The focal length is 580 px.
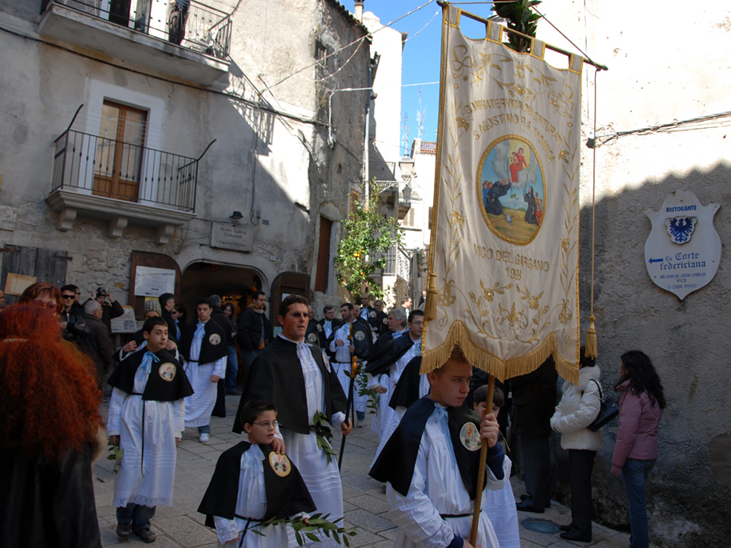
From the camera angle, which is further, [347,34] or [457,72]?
[347,34]

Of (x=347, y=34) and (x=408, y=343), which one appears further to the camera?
(x=347, y=34)

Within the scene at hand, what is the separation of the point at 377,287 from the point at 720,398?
1253 centimetres

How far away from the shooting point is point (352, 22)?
17.2 meters

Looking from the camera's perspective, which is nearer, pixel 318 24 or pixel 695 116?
pixel 695 116

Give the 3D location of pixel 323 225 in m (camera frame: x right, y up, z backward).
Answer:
(-1.17, 1.35, -16.16)

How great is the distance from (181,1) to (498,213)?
12.4m

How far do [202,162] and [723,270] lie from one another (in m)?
10.9

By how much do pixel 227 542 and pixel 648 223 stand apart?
4740 mm

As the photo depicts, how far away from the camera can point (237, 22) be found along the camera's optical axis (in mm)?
14095

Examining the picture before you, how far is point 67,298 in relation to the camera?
6955mm

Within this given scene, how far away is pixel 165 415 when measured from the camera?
4.90 metres

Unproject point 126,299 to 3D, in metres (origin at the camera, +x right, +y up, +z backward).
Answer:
(-4.85, -0.52, -11.91)

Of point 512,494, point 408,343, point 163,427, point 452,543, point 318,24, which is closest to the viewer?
point 452,543

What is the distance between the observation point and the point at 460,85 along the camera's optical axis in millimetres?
3240

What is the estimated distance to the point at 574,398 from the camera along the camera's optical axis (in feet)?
17.0

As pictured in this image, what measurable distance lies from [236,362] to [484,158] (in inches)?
340

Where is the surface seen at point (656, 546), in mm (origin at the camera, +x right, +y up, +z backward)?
(2623, -2456, -5180)

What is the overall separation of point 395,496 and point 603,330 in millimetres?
4088

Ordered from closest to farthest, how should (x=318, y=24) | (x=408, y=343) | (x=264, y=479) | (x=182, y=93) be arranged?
(x=264, y=479) → (x=408, y=343) → (x=182, y=93) → (x=318, y=24)

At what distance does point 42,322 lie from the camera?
2309 millimetres

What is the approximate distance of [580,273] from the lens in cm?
617

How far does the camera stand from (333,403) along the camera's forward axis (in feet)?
13.8
